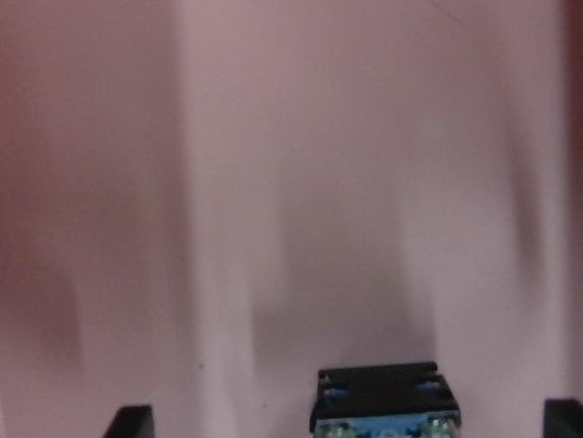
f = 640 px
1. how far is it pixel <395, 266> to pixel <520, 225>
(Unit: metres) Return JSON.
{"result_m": 0.034}
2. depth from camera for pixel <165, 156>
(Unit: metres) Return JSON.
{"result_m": 0.163}
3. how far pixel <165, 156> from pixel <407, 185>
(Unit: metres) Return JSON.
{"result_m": 0.062}
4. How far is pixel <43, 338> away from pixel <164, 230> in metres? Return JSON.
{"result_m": 0.045}
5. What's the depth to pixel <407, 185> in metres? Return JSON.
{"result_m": 0.163}
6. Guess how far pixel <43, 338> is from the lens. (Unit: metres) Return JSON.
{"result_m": 0.174}
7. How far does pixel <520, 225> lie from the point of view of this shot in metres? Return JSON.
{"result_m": 0.164}
